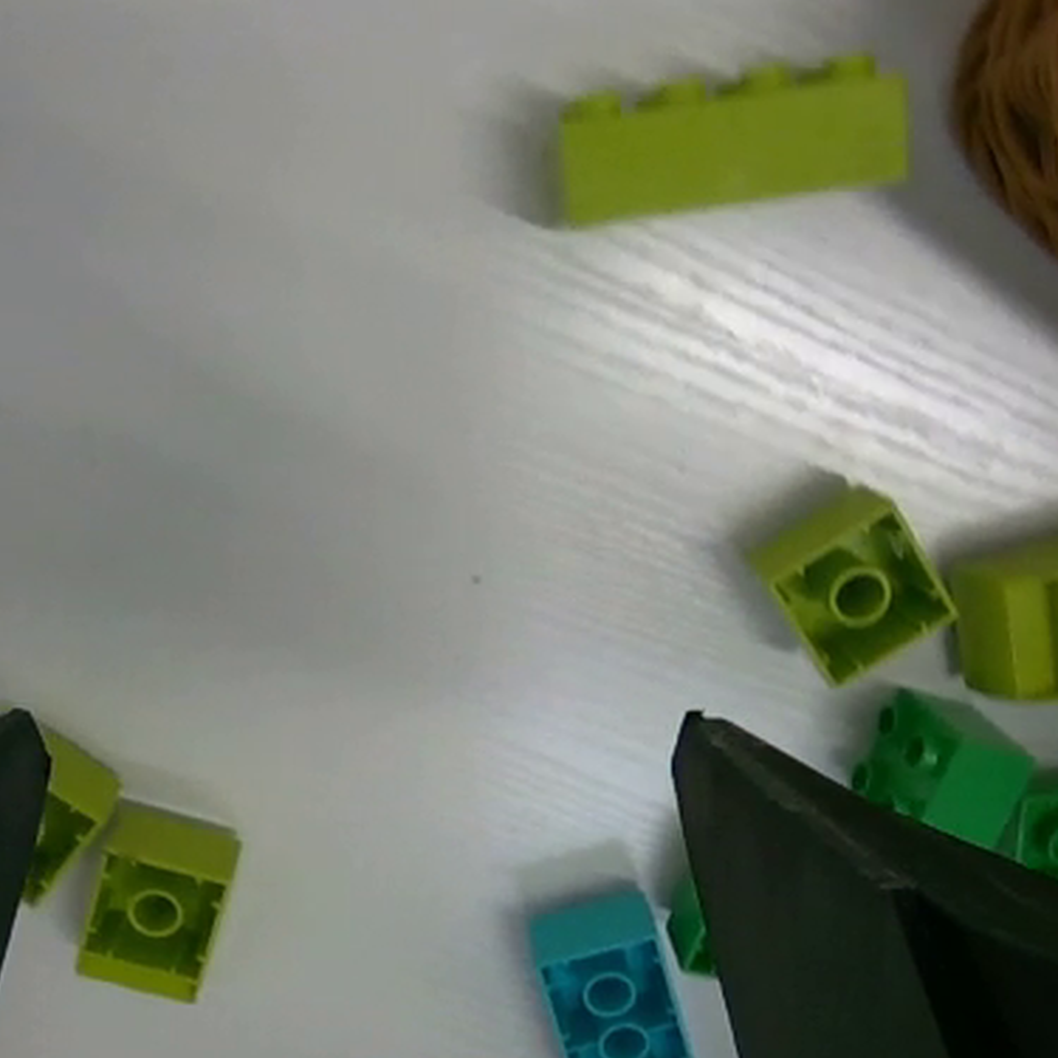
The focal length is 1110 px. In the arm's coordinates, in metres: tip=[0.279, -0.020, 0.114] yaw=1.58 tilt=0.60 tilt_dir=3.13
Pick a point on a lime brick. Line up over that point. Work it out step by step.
Lime brick: pixel (159, 898)
Spot straight below the gripper: (364, 549)
Error right in the image ≈ -0.053 m
Error up in the image ≈ -0.087 m
Image right, in the arm's axes = (cos(yaw), sin(yaw)) = (cos(1.58), sin(1.58)) = (-0.009, 1.000)
Image up, in the arm's axes = (-sin(yaw), cos(yaw)) = (-1.000, -0.009)
Move = error right · image right + error up · image up = -0.053 · (-0.009, 1.000) + (-0.087) · (-1.000, -0.009) = (0.087, -0.052) m
Target = tip + move = (0.279, -0.020) + (0.087, -0.052) = (0.366, -0.072) m
Length of the move = √(0.087² + (-0.052)²) = 0.101 m
Lined up to begin with (within 0.02 m)? 0.101 ≥ 0.02, so no
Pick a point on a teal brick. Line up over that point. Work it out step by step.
Teal brick: pixel (619, 1028)
Spot straight below the gripper: (364, 549)
Error right in the image ≈ 0.062 m
Error up in the image ≈ -0.121 m
Image right, in the arm's axes = (cos(yaw), sin(yaw)) = (cos(1.58), sin(1.58)) = (-0.009, 1.000)
Image up, in the arm's axes = (-sin(yaw), cos(yaw)) = (-1.000, -0.009)
Move = error right · image right + error up · image up = 0.062 · (-0.009, 1.000) + (-0.121) · (-1.000, -0.009) = (0.120, 0.063) m
Target = tip + move = (0.279, -0.020) + (0.120, 0.063) = (0.399, 0.043) m
Length of the move = √(0.120² + 0.063²) = 0.136 m
Lined up to begin with (within 0.02 m)? 0.136 ≥ 0.02, so no
